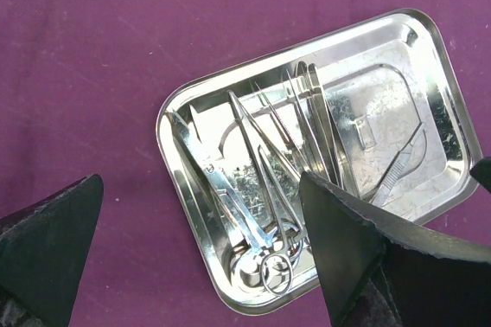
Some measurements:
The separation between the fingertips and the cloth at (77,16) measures 14.4 centimeters.
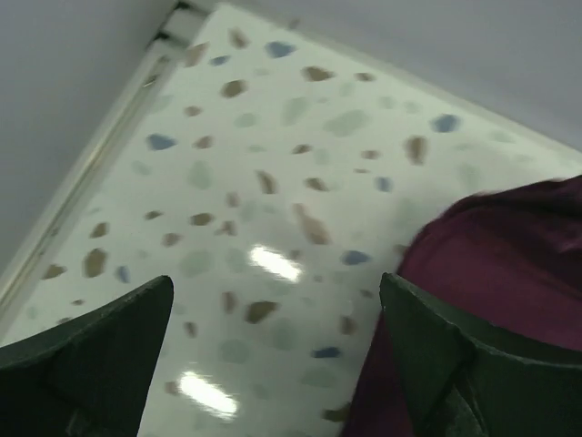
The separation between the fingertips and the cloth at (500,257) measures 12.6 centimeters.
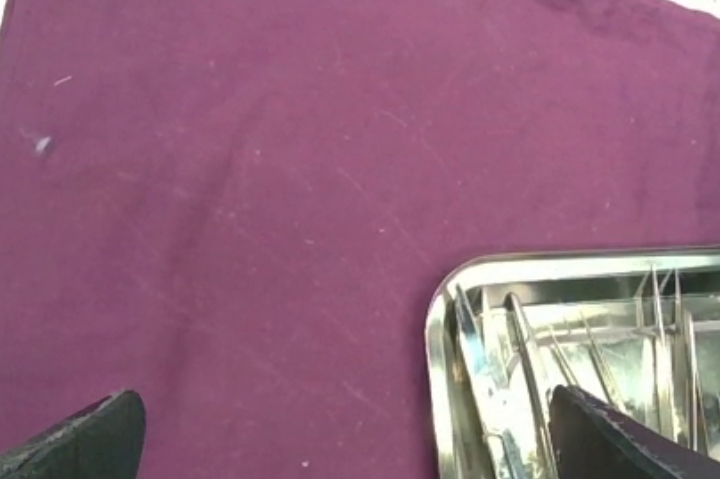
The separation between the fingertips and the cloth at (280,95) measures 17.6 centimeters.
